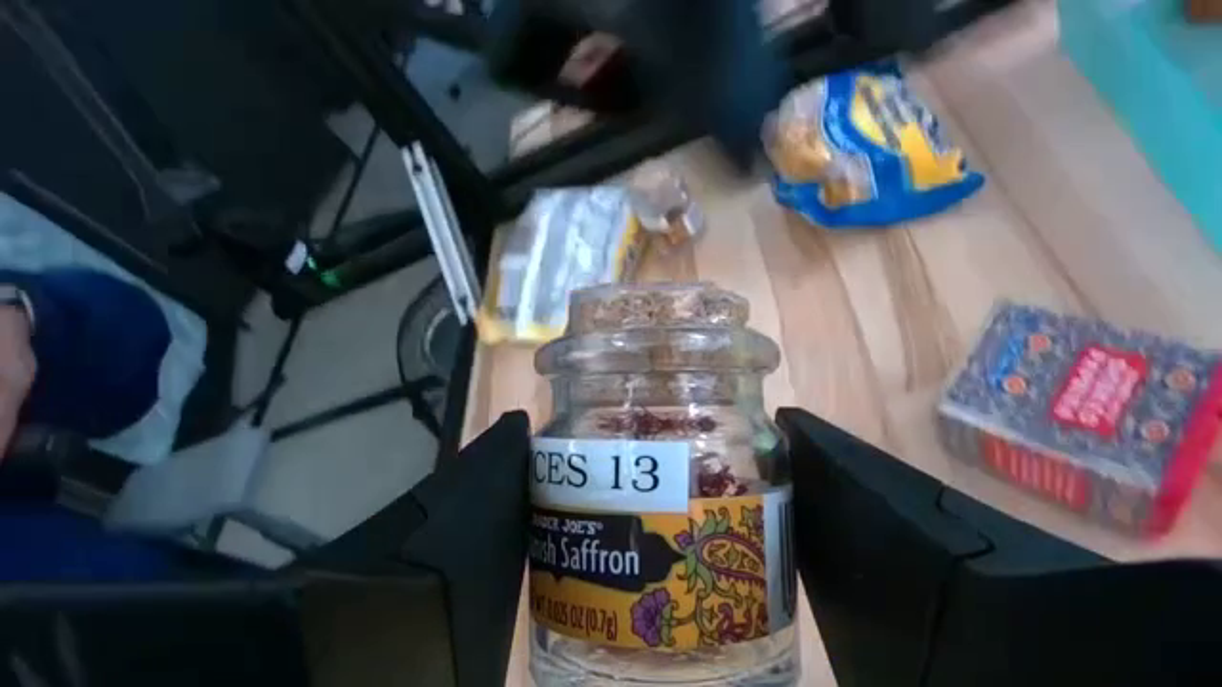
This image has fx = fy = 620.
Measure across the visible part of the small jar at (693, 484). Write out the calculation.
True span ≈ 3.7 cm
Endpoints: (530, 486), (788, 484)
Apparent span = √((788 − 530)² + (486 − 484)²) = 258 px
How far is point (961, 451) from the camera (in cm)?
26.8
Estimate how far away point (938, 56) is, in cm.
44.2
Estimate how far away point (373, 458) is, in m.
1.845
